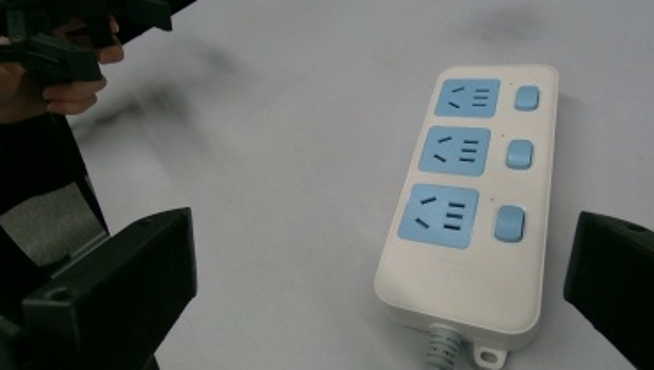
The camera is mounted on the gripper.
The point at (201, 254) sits 265 millimeters from the camera.
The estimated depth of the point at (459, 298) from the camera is 162 millimeters.
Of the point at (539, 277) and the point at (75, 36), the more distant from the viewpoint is the point at (75, 36).
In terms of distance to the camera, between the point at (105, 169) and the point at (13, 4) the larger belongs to the point at (105, 169).
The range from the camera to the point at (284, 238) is 250 millimeters.
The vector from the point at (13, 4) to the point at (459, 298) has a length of 369 millimeters.
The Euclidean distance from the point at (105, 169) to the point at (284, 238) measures 224 millimeters.
